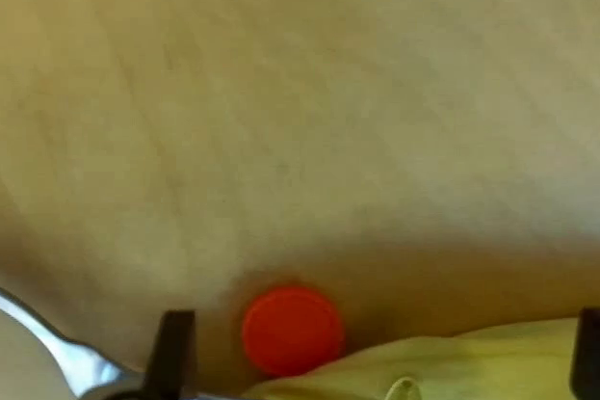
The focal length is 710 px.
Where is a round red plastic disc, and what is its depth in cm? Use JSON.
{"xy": [294, 324], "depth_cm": 21.6}
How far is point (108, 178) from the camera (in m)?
0.210
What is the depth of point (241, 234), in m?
0.213
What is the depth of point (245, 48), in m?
0.191
